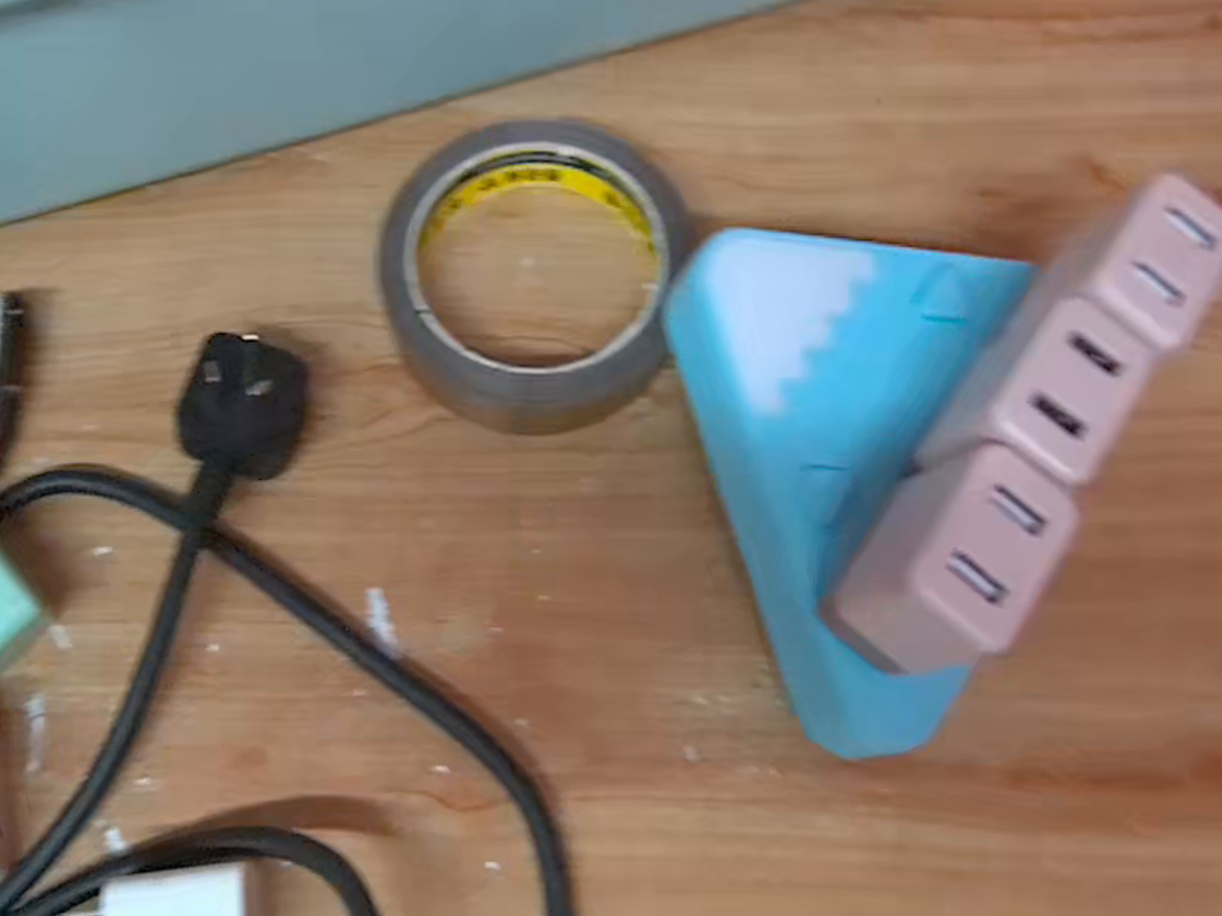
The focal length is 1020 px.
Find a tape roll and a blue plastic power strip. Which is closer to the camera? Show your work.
Tape roll: at (533, 152), depth ≈ 33.5 cm
Blue plastic power strip: at (827, 335), depth ≈ 27.5 cm
Compare the depths: 27.5 < 33.5
Answer: blue plastic power strip
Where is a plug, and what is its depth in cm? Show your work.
Pixel: (241, 411)
Opposite edges: (227, 470), (260, 338)
Size in the image = sqrt((260 - 227)^2 + (470 - 338)^2) = 136 px
True size ≈ 3.9 cm
Distance = focal length * true size / size in the image = 1020 * 3.9 / 136 = 29.2 cm
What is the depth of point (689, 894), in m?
0.269
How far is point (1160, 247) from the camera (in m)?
0.240
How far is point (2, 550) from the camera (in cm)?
31.1
